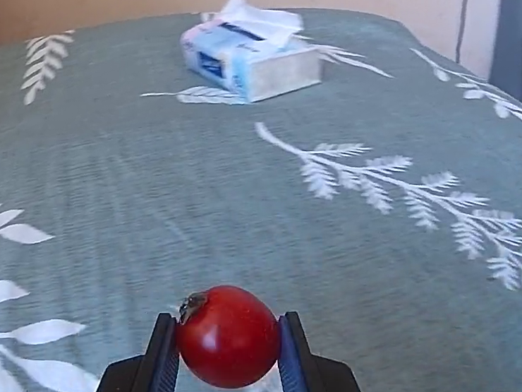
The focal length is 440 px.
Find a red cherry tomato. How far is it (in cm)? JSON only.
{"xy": [226, 333], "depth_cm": 10.7}
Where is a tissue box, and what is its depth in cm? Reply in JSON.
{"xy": [250, 66], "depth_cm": 37.4}
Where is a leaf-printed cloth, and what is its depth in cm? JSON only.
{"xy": [69, 215], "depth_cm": 28.3}
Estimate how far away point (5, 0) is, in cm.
94.9
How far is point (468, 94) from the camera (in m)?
0.416
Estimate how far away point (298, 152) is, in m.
0.333
